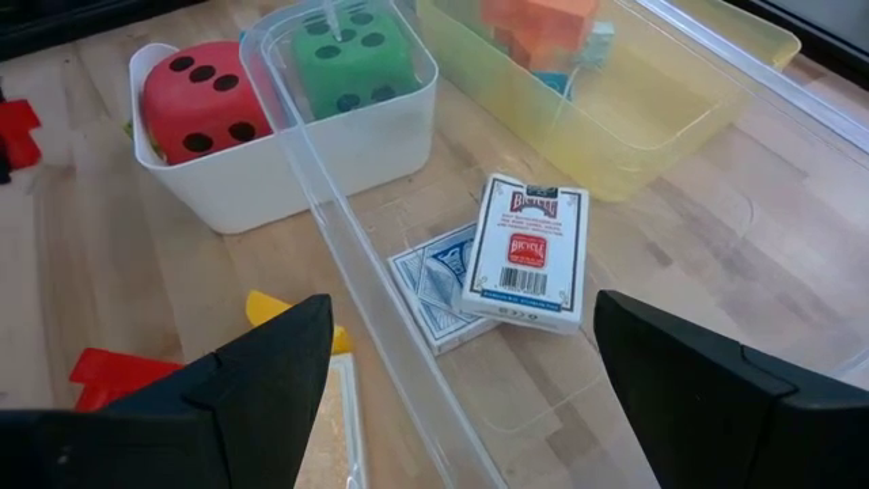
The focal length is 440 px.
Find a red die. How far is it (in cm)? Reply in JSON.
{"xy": [204, 116], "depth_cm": 27.9}
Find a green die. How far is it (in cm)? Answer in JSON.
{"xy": [357, 74], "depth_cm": 30.1}
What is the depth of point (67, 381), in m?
0.267
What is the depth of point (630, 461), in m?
0.232
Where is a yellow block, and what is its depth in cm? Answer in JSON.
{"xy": [264, 307], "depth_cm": 25.6}
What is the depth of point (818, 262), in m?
0.294
